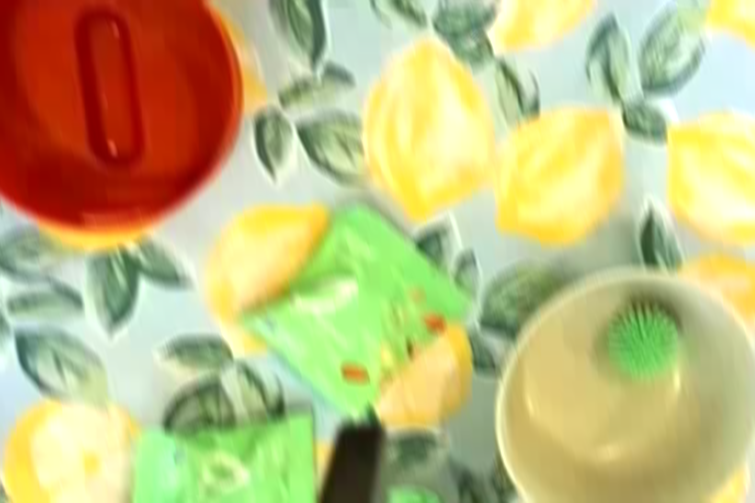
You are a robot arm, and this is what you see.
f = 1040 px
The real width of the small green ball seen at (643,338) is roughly 1.5 inches.
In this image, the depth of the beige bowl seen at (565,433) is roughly 23.5 inches.
